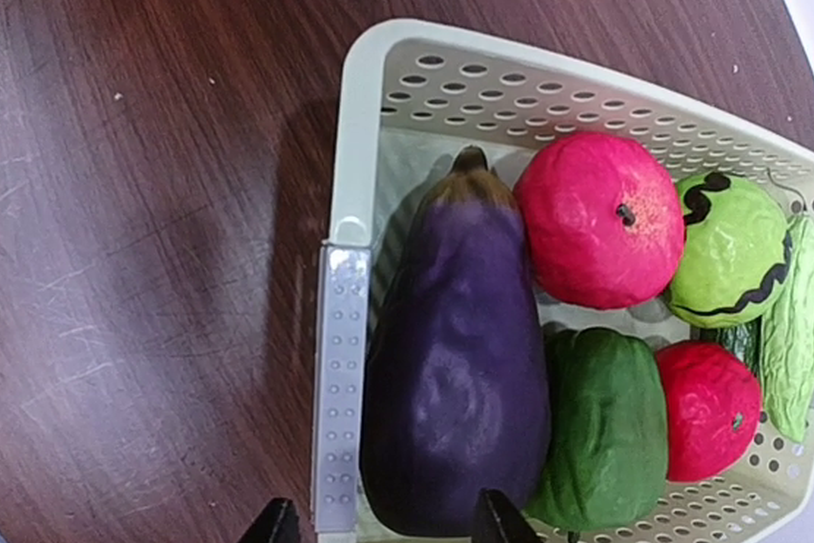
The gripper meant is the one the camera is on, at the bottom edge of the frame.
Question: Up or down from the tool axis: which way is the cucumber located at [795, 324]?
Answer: Down.

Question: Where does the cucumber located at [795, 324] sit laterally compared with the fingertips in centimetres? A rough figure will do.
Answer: Right: 22 cm.

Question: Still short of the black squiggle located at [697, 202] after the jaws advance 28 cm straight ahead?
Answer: No.

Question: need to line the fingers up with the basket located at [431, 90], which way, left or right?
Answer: Right.

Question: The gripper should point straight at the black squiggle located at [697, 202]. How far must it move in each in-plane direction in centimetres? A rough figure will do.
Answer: Right: 14 cm, up: 3 cm.

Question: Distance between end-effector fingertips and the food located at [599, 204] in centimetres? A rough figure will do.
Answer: 13 cm.

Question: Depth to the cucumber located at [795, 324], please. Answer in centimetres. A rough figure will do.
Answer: 20 cm.

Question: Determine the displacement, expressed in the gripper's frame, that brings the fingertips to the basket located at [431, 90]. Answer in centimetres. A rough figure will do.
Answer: Right: 2 cm, up: 7 cm, forward: 11 cm.

